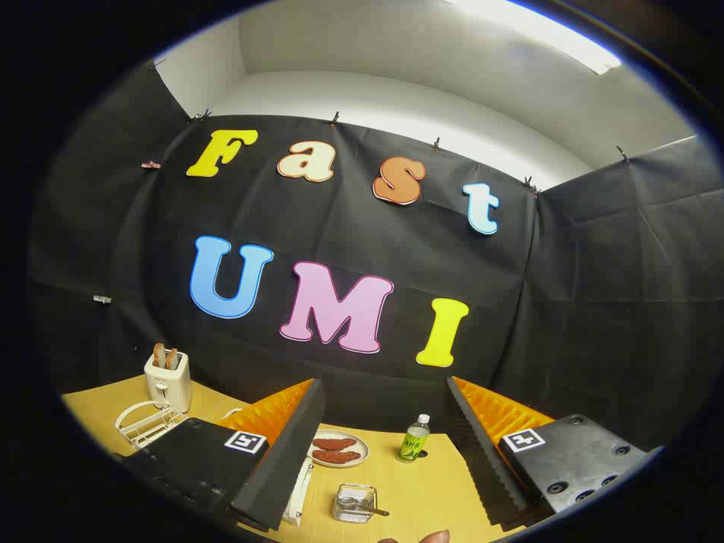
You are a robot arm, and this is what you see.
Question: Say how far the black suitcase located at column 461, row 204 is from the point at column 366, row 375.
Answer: Not found.

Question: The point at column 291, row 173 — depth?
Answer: ~87.7 cm.

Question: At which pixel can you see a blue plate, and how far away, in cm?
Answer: Not in frame.

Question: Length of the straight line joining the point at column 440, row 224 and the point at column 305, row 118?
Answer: ~84.7 cm.

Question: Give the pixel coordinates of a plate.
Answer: column 339, row 448

